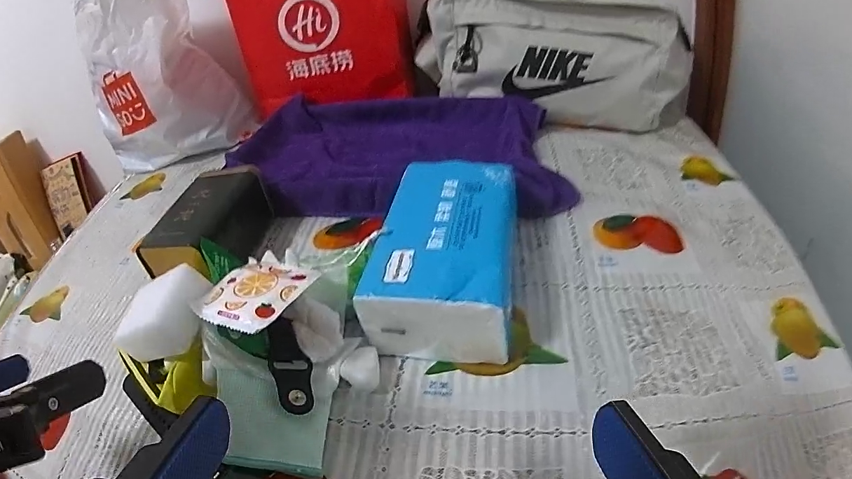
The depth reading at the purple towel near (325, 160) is 48.5 centimeters.
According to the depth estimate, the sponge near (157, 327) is 21.8 centimeters from the camera.
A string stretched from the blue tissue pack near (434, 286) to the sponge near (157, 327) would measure 16.3 centimeters.
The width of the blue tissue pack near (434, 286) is 8.6 centimeters.
